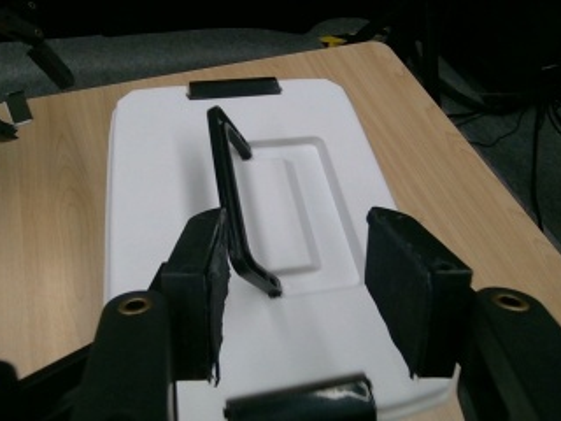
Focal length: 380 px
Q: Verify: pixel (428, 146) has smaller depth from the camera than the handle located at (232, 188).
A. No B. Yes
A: A.
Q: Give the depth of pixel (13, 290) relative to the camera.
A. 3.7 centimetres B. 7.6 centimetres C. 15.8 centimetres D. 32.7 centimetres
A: D.
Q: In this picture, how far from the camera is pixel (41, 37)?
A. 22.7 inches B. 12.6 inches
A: B.
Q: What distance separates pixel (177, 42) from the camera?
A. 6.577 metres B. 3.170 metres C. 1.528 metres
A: C.
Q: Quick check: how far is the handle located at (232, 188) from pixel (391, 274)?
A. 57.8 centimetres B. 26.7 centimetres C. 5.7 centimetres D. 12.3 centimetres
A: D.
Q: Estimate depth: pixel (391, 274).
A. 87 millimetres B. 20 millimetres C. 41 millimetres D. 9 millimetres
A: A.
